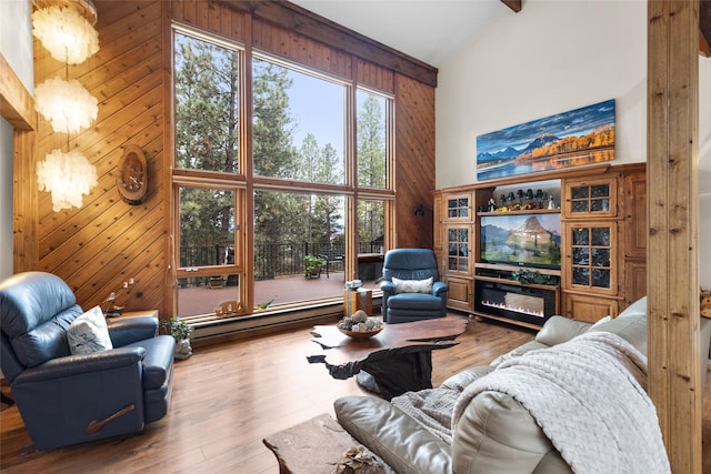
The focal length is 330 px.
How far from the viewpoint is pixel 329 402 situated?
8.80ft

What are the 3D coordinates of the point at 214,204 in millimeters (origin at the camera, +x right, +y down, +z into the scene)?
(-1791, -411, 4238)

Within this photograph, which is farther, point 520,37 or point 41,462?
point 520,37

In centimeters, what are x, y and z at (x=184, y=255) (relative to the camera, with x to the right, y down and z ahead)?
(-206, 23, 401)

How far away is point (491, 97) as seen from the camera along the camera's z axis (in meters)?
5.42

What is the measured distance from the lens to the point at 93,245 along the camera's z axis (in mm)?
3443

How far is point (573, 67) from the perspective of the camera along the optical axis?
4.49 metres

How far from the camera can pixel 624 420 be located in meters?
0.93

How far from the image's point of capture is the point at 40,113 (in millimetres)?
3109

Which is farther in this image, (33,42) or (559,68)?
(559,68)

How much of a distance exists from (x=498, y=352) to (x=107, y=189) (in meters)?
4.57

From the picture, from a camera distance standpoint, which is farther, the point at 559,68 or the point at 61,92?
the point at 559,68

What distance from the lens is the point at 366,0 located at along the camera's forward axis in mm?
4645

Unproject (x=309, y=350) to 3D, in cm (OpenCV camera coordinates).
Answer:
(-53, 131, 384)

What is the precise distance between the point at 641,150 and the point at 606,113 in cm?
64

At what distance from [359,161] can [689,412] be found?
15.9 ft

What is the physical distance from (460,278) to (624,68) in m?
3.41

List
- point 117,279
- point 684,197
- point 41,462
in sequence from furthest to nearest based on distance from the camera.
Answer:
point 117,279
point 41,462
point 684,197

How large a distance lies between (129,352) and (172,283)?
1783 millimetres

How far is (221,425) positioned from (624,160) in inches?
202

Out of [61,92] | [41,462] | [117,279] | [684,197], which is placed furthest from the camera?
[117,279]

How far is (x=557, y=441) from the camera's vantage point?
0.80m

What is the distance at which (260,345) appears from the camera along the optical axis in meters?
4.00
